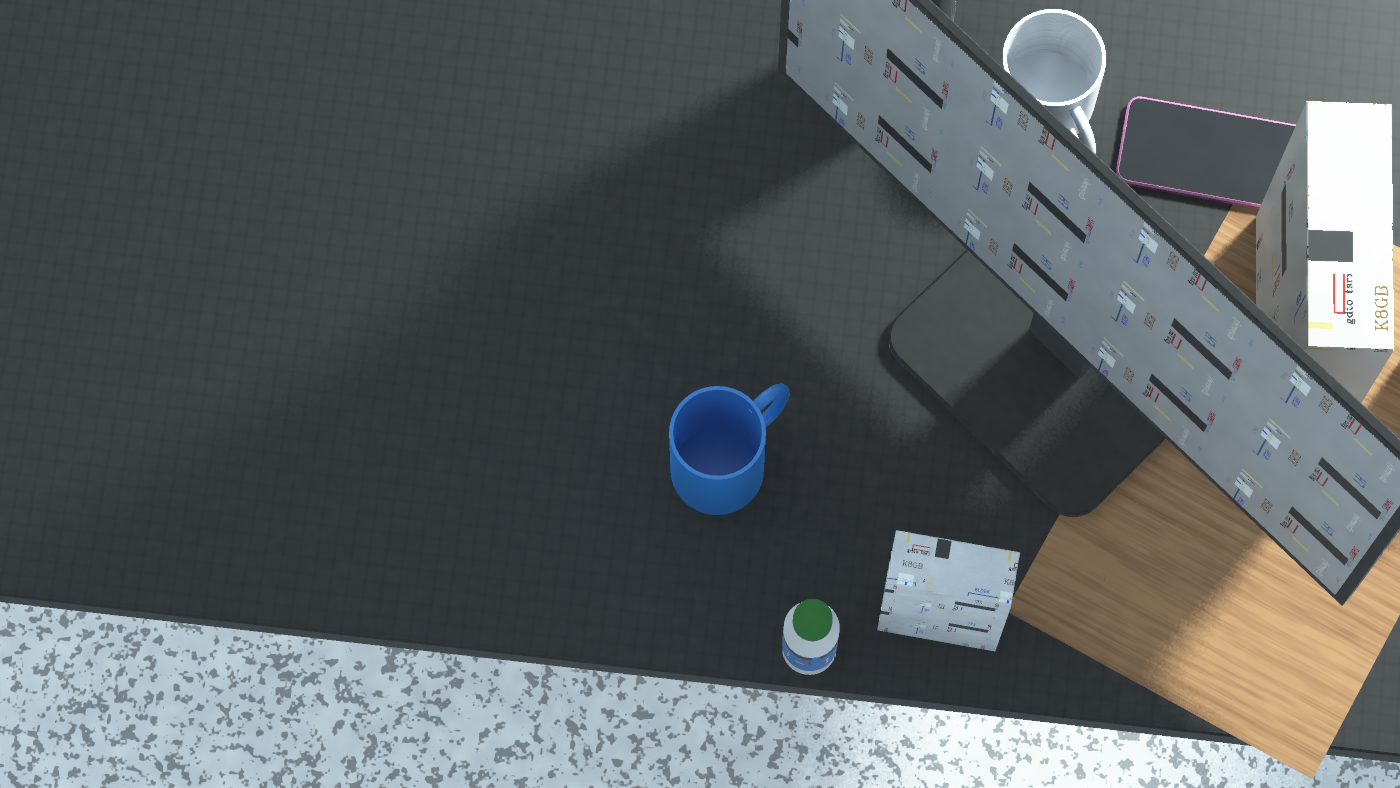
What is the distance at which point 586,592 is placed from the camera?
3.01m

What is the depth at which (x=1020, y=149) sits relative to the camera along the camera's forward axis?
2698 millimetres

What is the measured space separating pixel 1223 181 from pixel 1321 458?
45.9cm

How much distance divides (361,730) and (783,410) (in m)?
0.93

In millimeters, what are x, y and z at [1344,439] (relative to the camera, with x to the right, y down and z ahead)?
(439, 31, 2616)

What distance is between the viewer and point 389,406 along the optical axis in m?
3.05

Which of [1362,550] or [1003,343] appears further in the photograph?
[1003,343]

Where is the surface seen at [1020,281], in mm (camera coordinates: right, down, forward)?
(245, -86, 2934)

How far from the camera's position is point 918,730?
3.82 m

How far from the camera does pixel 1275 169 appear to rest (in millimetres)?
3091

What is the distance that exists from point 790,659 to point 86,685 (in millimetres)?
1112

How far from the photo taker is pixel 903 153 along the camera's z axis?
292.5 cm

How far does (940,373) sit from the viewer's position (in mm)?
3044

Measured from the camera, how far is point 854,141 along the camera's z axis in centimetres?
300.6

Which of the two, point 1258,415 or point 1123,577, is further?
point 1123,577

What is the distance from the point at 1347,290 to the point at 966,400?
0.37 metres

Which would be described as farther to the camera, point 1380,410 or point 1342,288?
point 1380,410

